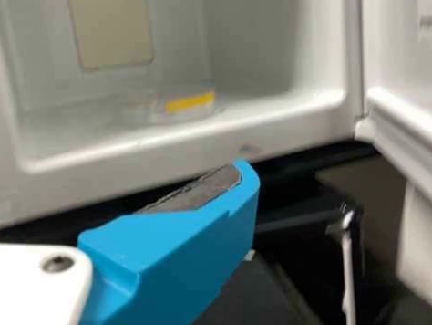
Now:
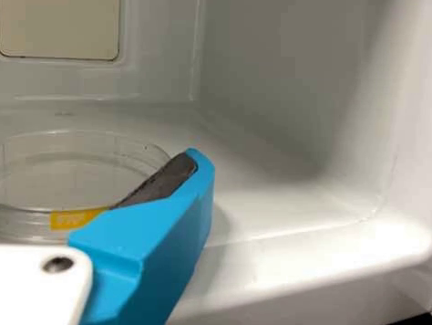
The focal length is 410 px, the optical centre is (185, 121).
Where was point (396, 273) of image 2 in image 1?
[326, 111]
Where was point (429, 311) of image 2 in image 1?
[352, 137]
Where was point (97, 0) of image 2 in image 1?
[145, 40]
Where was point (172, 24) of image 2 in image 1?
[193, 47]
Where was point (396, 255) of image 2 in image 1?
[324, 103]
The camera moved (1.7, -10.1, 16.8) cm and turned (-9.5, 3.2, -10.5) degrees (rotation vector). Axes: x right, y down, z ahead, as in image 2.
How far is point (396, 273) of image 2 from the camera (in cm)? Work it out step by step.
In image 1: (326, 111)
Lens distortion: small
Without the rotation = (326, 111) rotated by (9.5, -3.2, 10.5) degrees = (308, 67)
Shift in y = 67 − 273 = -206 px
Pixels from centre = 67 − 121 = -54 px
Depth = (focal length × move down − pixels from centre × move ahead) ÷ shift = (410 × (-10.1) − (-54) × 16.8) ÷ (-206) = (-4141 − (-907.2)) ÷ (-206) = -3233.8 ÷ (-206) = 15.7 cm
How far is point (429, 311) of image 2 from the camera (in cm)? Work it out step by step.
In image 1: (352, 137)
Lens distortion: small
Without the rotation = (352, 137) rotated by (9.5, -3.2, 10.5) degrees = (327, 97)
Shift in y = 97 − 311 = -214 px
Pixels from centre = 97 − 121 = -24 px
Depth = (focal length × move down − pixels from centre × move ahead) ÷ shift = (410 × (-10.1) − (-24) × 16.8) ÷ (-214) = (-4141 − (-403.2)) ÷ (-214) = -3737.8 ÷ (-214) = 17.5 cm
